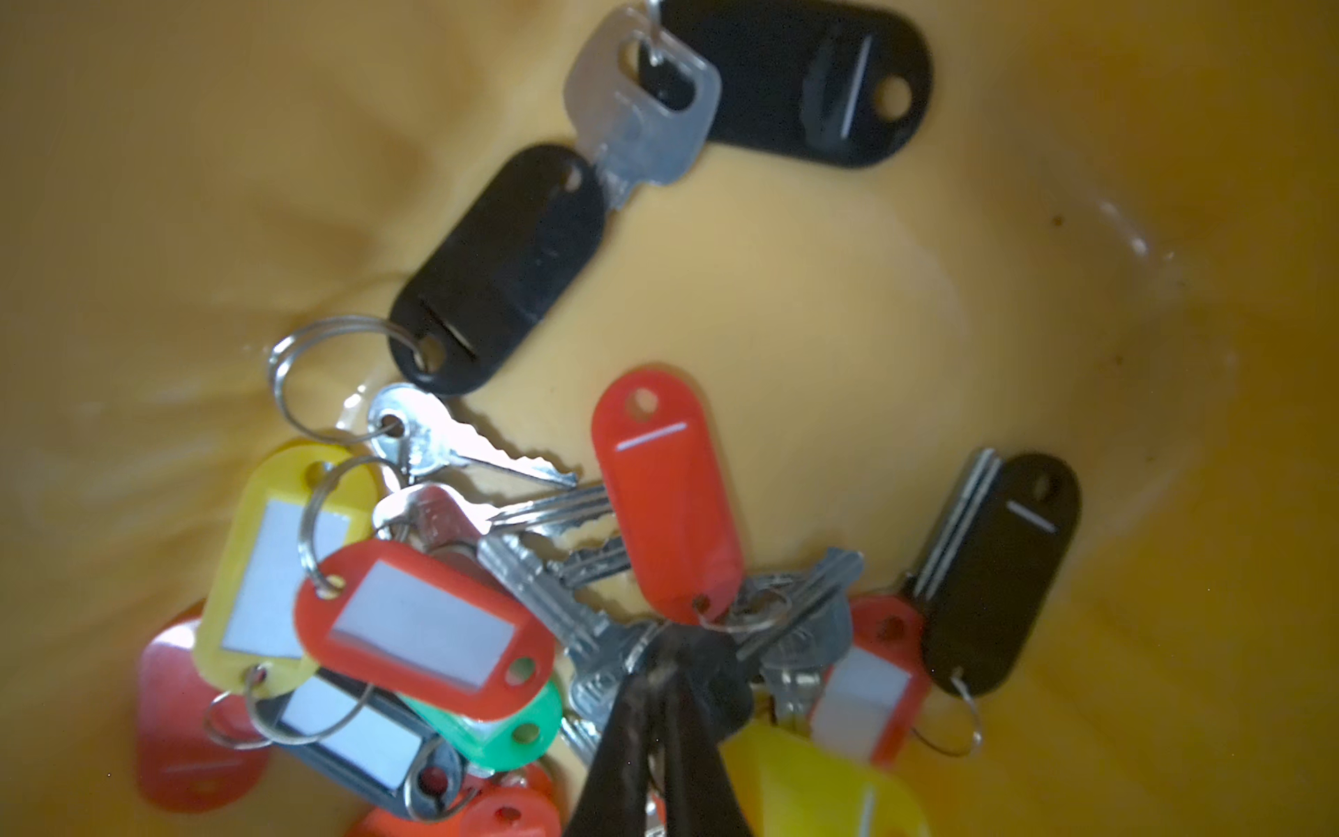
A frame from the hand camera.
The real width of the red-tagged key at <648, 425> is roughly 2 centimetres.
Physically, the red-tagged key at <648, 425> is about 5 centimetres in length.
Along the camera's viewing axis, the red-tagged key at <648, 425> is 9 centimetres out.
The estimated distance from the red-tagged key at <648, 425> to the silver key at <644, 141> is 5 centimetres.
